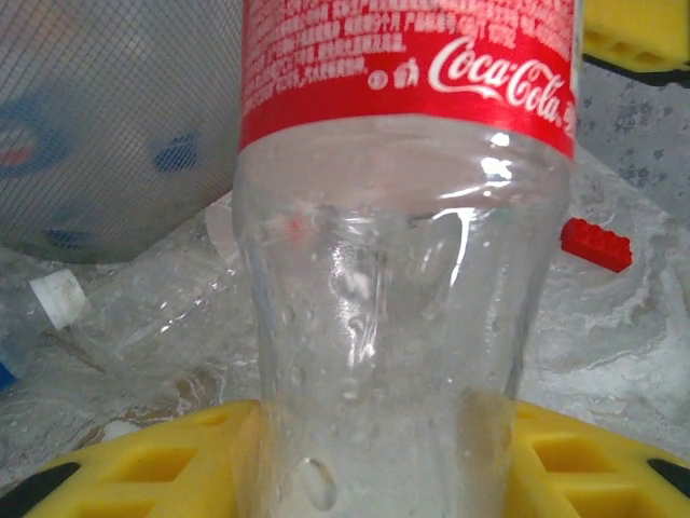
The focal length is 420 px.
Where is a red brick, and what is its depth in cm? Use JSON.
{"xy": [595, 242], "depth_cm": 40.8}
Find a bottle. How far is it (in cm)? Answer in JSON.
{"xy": [398, 271], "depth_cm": 6.4}
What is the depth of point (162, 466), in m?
0.070
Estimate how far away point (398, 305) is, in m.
0.063
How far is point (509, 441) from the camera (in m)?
0.066
